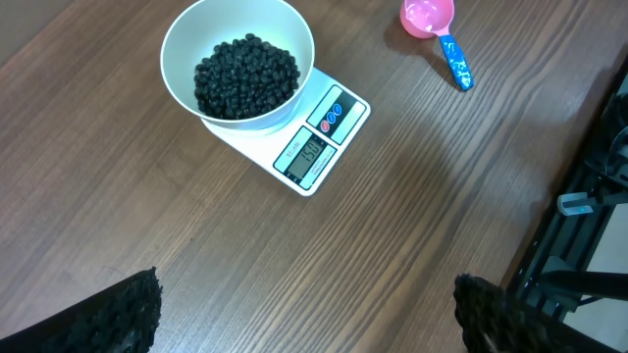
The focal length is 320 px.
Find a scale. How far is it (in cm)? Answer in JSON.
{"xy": [297, 148], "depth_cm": 40.4}
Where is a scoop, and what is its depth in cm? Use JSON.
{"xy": [426, 14], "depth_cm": 43.9}
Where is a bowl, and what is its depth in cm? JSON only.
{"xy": [217, 21], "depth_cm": 38.8}
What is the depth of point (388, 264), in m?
0.39
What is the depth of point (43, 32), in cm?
46.6
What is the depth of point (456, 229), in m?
0.41
